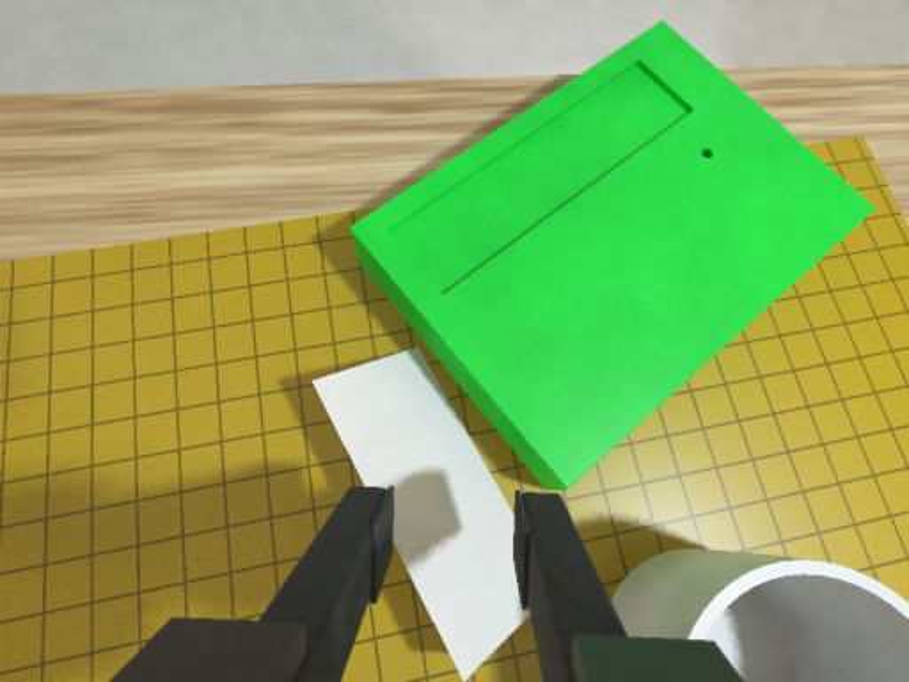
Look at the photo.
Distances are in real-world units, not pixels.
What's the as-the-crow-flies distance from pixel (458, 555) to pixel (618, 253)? approx. 152 mm
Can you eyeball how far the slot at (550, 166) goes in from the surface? approx. 4 mm
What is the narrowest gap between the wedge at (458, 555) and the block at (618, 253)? approx. 4 mm
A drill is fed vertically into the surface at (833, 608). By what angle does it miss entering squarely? approx. 87°
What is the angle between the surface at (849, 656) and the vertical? approx. 3°
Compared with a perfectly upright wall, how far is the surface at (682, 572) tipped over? approx. 3°
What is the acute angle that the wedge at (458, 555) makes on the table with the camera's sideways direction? approx. 60°
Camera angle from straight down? approx. 17°
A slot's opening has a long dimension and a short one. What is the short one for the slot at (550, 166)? approx. 41 mm
